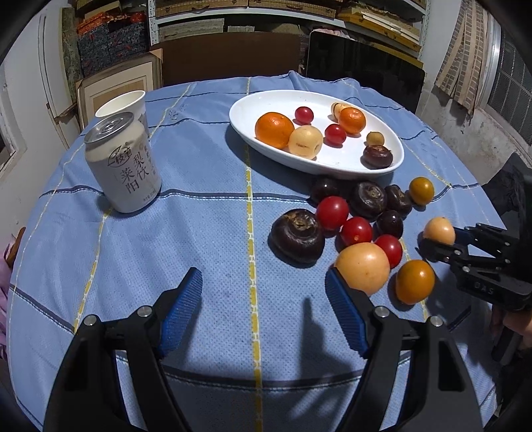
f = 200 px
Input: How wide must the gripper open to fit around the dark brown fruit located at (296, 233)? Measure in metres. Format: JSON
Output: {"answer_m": 0.044}
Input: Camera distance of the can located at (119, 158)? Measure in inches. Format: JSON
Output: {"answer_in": 5.2}
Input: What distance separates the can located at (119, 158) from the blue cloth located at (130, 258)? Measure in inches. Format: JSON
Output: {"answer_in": 3.4}
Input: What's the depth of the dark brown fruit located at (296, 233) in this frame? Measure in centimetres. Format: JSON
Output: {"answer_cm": 15.4}
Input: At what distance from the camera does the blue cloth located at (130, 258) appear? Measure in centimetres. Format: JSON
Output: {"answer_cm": 15.2}
